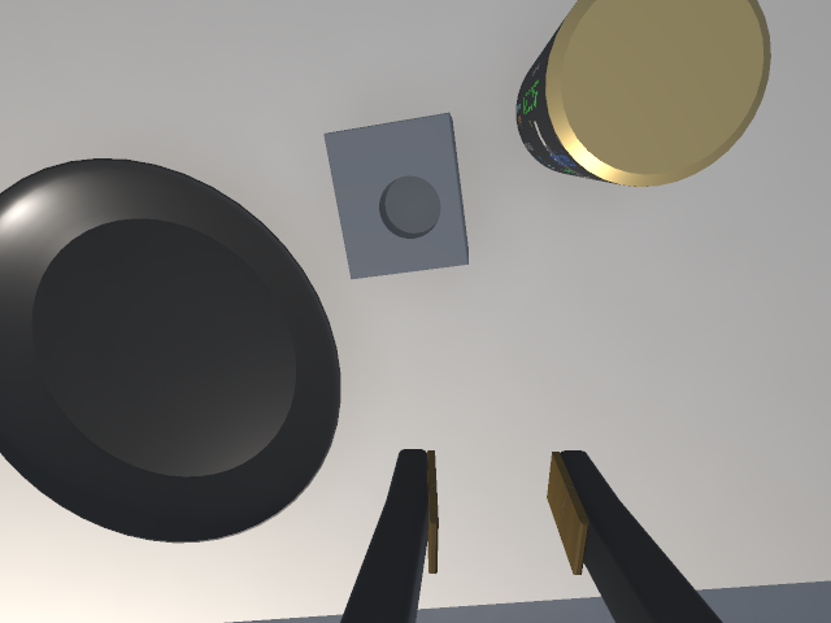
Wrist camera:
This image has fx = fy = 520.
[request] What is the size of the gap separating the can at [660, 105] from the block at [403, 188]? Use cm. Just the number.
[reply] 3.3
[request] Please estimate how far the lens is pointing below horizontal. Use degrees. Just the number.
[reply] 72
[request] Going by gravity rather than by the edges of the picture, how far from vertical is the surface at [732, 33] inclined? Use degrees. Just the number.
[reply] 90
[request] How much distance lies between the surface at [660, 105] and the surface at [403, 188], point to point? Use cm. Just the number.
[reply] 13.6
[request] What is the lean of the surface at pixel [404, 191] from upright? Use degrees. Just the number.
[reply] 90
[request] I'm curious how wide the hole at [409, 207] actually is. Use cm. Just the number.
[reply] 3.0
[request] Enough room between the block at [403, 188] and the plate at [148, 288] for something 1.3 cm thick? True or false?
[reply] true
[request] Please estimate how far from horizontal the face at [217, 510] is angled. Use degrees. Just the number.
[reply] 34
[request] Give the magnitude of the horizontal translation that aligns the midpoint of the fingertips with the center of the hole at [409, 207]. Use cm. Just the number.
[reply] 5.7
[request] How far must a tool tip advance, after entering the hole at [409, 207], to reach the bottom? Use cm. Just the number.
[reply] 1.9
